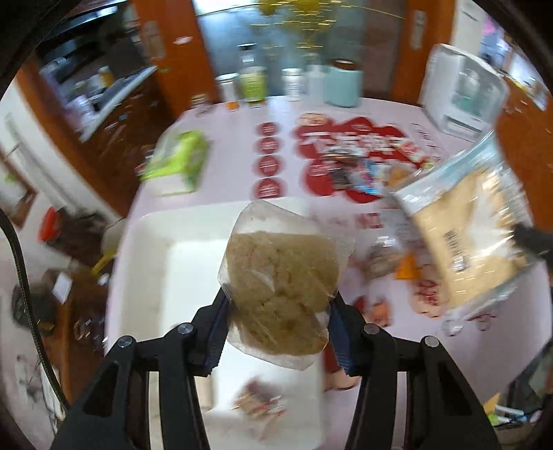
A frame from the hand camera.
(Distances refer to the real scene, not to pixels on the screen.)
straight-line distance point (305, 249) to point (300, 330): 39 millimetres
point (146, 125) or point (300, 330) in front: Point (300, 330)
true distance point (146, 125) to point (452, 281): 1862 millimetres
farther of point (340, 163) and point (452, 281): Point (340, 163)
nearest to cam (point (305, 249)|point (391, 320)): Point (305, 249)
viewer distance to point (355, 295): 281 millimetres
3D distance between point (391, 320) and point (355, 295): 69 millimetres
